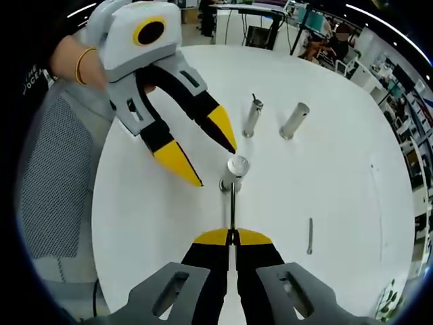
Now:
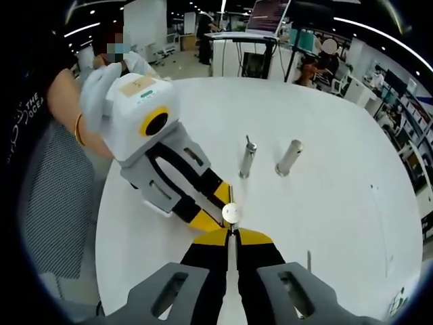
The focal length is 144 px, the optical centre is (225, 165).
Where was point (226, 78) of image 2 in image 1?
[229, 47]
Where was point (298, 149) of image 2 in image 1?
[304, 111]
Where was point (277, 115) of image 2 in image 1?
[281, 83]
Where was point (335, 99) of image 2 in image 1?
[341, 78]
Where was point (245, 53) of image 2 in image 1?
[250, 27]
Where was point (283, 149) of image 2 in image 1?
[287, 115]
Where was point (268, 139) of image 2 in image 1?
[272, 104]
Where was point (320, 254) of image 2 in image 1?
[321, 223]
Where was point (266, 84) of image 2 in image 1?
[271, 54]
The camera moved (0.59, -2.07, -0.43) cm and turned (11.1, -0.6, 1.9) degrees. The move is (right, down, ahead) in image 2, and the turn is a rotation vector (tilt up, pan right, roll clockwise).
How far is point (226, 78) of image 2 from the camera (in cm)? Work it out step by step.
Match in image 1: (229, 47)
Lens distortion: too large to triangulate
Depth by eye ≈ 44.3 cm
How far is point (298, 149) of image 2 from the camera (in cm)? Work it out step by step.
Match in image 1: (304, 111)
Lens distortion: too large to triangulate
Depth by eye ≈ 17.4 cm
